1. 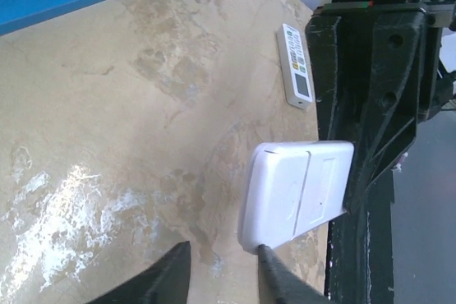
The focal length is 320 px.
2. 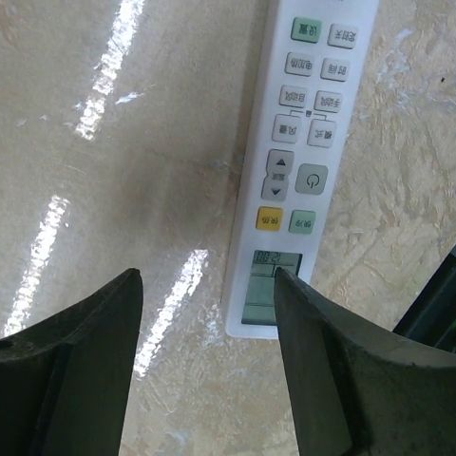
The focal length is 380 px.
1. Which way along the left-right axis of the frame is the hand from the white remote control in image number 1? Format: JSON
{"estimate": "left"}
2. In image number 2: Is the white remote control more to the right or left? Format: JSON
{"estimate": "right"}
